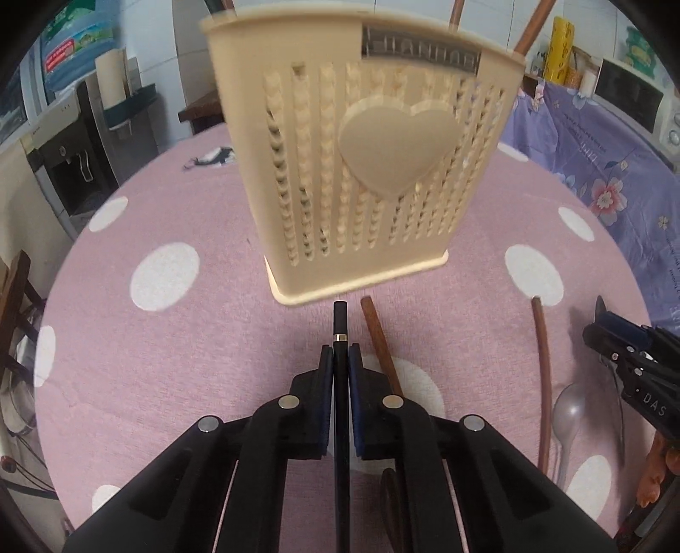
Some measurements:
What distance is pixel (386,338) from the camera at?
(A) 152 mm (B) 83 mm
A
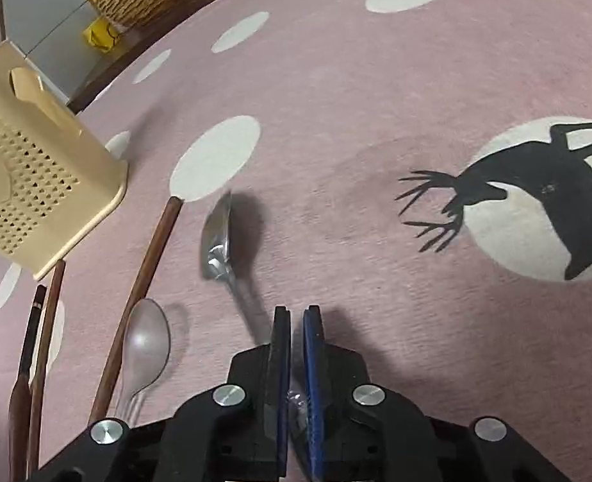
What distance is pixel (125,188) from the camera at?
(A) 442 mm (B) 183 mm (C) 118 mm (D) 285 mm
D
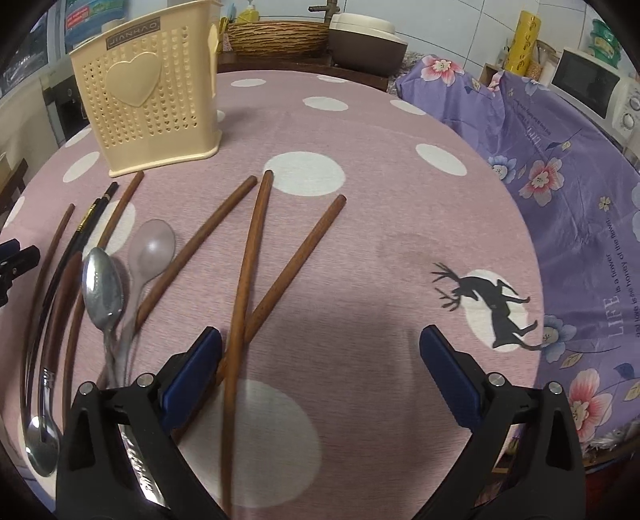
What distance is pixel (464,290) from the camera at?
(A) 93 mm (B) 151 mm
B
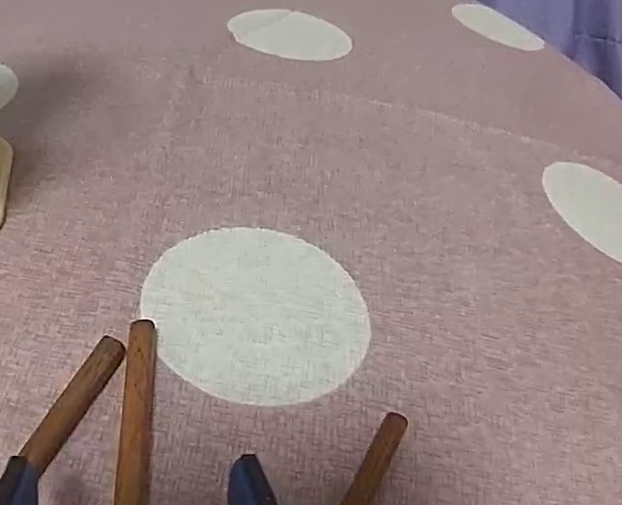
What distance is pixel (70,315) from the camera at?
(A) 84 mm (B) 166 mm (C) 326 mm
B
